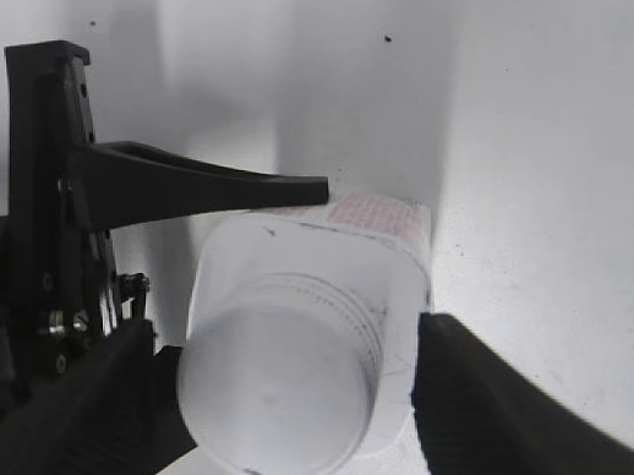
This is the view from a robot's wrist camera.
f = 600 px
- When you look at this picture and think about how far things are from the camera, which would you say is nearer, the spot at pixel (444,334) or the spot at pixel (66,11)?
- Weighing the spot at pixel (444,334) against the spot at pixel (66,11) for camera distance, the nearer is the spot at pixel (444,334).
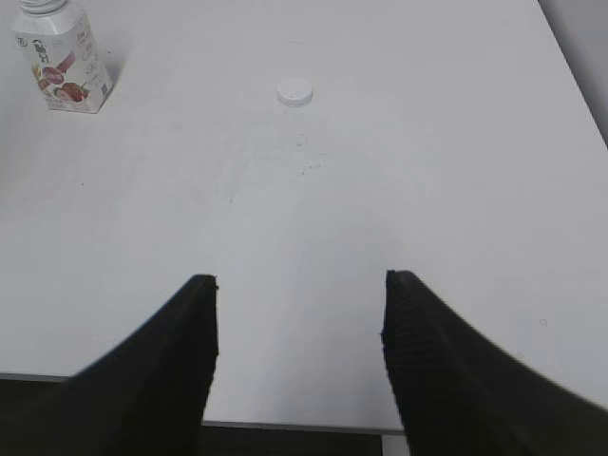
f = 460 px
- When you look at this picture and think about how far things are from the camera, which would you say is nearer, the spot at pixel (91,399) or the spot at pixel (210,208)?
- Weighing the spot at pixel (91,399) against the spot at pixel (210,208) for camera distance, the nearer is the spot at pixel (91,399).
